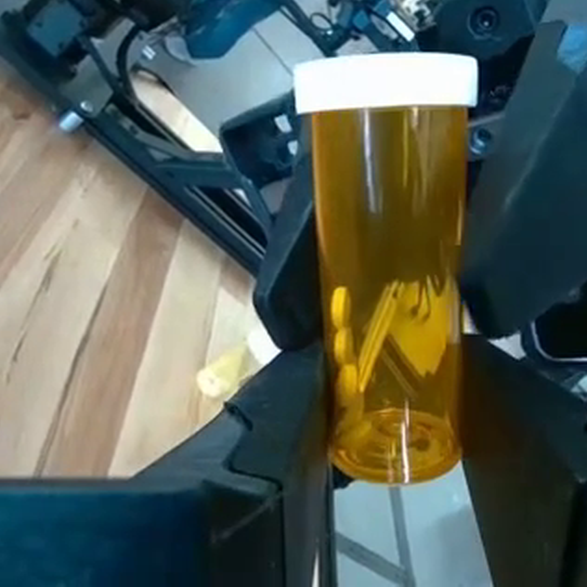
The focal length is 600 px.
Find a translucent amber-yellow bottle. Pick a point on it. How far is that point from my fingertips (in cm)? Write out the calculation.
Where the fingertips would meet: pixel (401, 363), depth ≈ 11.0 cm
Translucent amber-yellow bottle: pixel (389, 262), depth ≈ 9.0 cm
Ahead = object depth - fingertip depth = 9.0 - 11.0 = -2.0 cm
Right of the fingertips ≈ -0.4 cm
Down from the fingertips ≈ -1.8 cm
Distance = √(ahead² + right² + down²) = √((-2.0)² + (-0.4)² + (-1.8)²) = 2.7 cm
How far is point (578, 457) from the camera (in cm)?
6.3
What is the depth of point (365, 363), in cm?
9.3
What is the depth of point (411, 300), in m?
0.091
